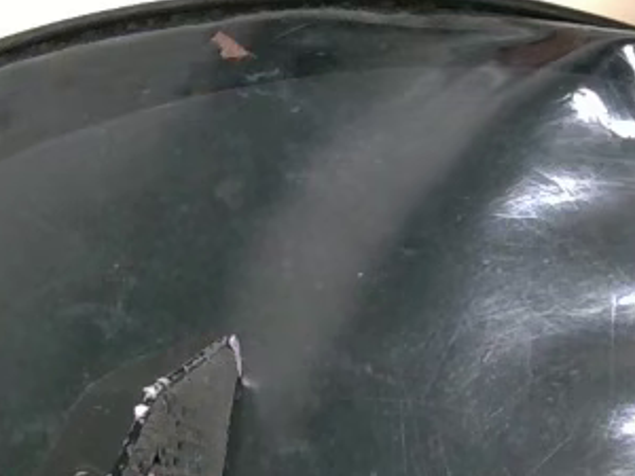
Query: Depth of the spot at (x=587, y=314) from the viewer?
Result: It's 10.9 cm away.
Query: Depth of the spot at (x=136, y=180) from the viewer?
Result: It's 13.5 cm away.
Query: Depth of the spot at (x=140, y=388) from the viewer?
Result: It's 8.2 cm away.
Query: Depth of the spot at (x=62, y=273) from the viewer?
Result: It's 12.5 cm away.
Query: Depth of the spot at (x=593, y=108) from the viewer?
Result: It's 12.9 cm away.
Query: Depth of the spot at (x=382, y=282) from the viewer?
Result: It's 11.6 cm away.
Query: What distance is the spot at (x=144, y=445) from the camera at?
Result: Roughly 7.4 cm from the viewpoint.
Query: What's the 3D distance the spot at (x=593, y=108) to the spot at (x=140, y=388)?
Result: My estimate is 8.4 cm.
